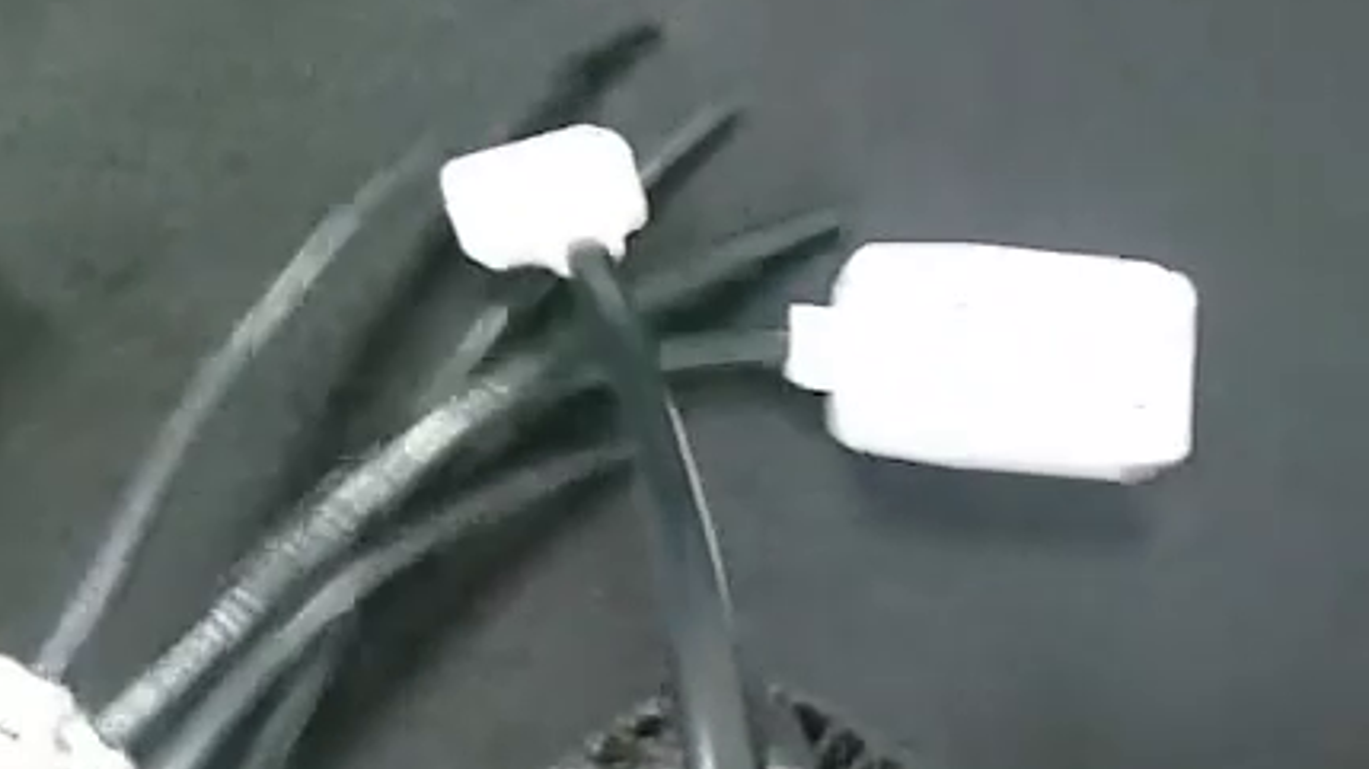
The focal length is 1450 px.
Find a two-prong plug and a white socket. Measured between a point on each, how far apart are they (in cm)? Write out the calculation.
Two-prong plug: at (550, 199), depth ≈ 18.9 cm
White socket: at (1000, 362), depth ≈ 20.5 cm
Gap in the image plane ≈ 6.3 cm
Depth gap = 20.5 - 18.9 = 1.6 cm
Straight-line distance = √(gap in the image plane² + depth gap²) = √(6.3² + 1.6²) = 6.5 cm
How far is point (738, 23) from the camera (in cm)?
22.3
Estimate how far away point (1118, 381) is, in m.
0.207
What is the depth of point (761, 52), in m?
0.223
